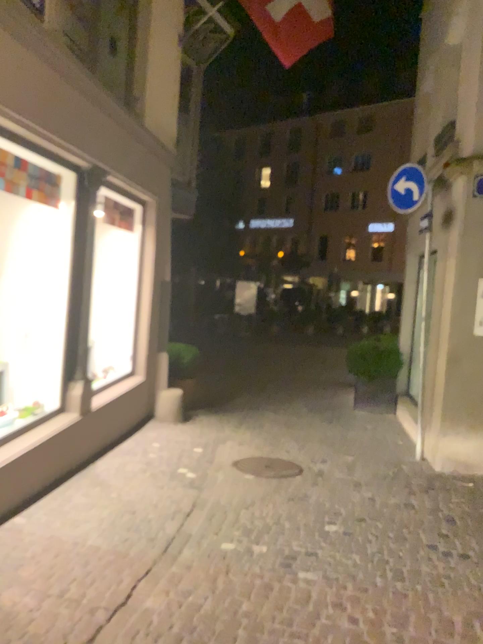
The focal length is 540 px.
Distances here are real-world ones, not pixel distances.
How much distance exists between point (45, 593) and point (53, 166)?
10.00ft

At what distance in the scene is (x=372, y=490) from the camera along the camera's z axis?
15.8 ft

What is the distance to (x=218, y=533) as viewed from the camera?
3.83 metres

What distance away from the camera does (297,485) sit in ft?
16.0

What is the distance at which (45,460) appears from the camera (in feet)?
14.4

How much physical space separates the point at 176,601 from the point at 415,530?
196cm

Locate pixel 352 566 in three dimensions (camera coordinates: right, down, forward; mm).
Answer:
(706, 1588, 3445)

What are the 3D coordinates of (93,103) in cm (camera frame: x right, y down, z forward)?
(-128, -183, 472)

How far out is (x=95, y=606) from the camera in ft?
9.30

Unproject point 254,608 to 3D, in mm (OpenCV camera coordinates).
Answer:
(72, 1567, 2904)

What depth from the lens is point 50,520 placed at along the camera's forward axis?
381 centimetres

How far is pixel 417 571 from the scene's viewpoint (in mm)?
3434

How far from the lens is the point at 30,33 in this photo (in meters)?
3.46

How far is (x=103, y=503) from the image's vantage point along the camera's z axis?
4250mm
